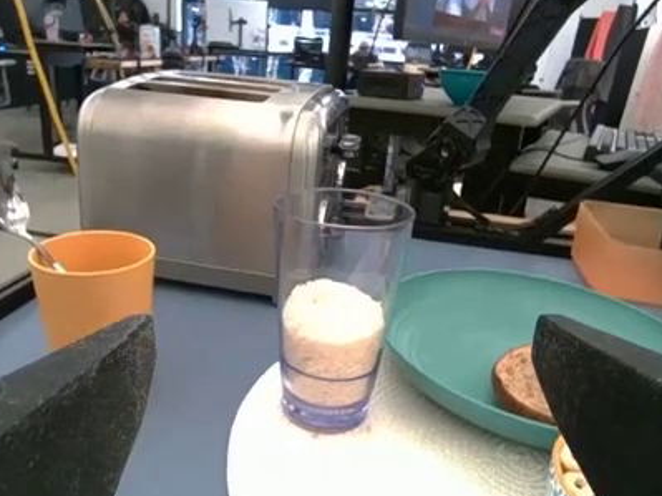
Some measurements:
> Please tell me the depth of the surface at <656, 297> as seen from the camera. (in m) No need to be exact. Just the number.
0.63
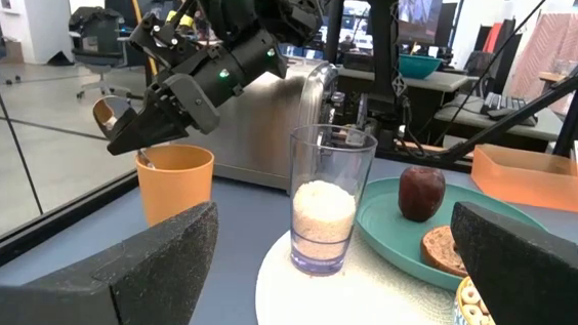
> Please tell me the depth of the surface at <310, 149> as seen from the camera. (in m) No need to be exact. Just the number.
0.31
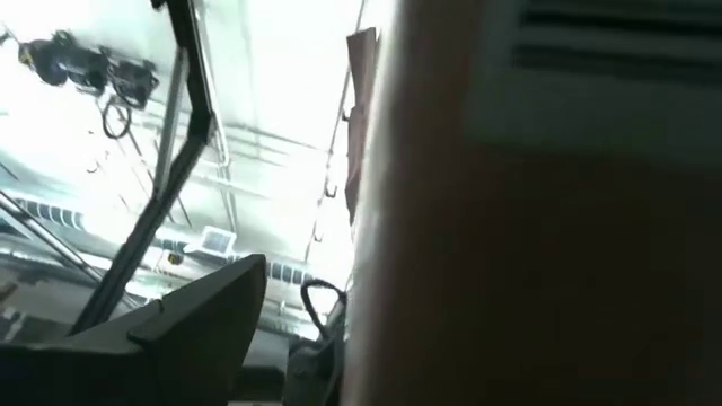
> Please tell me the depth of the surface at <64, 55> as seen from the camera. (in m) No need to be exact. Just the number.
2.63
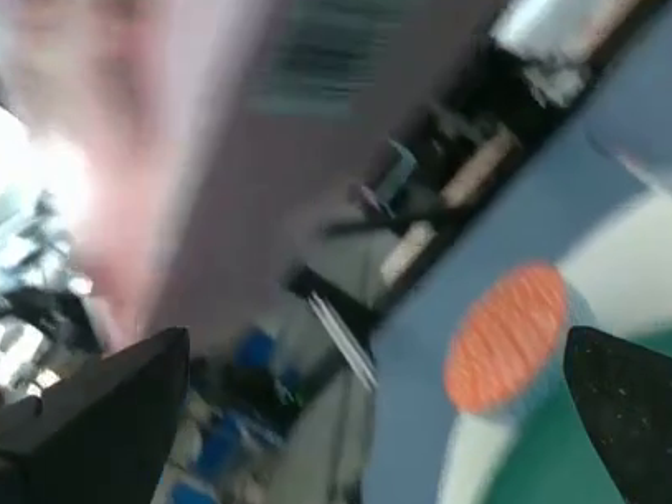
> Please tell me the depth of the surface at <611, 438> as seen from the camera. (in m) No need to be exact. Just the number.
0.09
